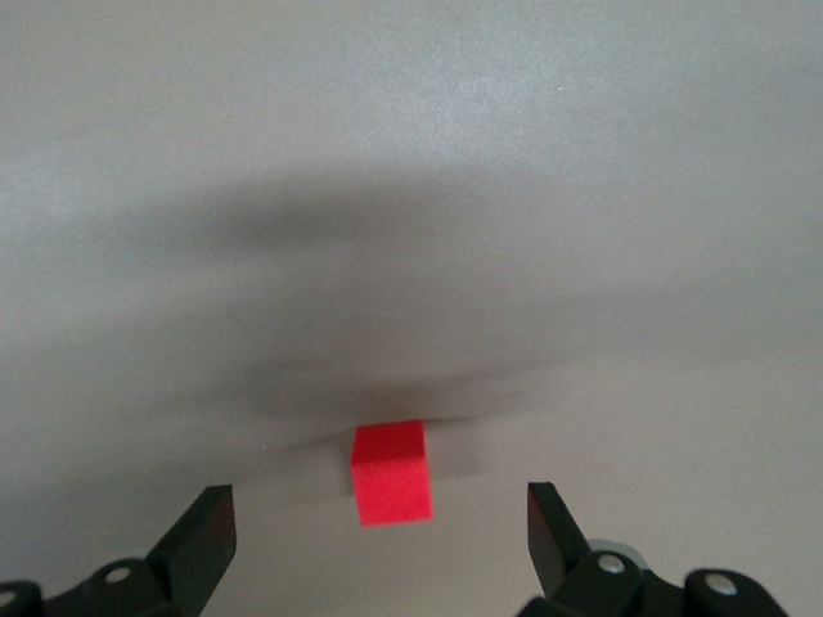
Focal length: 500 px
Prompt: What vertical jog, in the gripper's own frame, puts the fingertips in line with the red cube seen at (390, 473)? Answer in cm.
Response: Down 2.2 centimetres.

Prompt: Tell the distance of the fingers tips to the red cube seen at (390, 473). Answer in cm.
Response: About 6.6 centimetres.

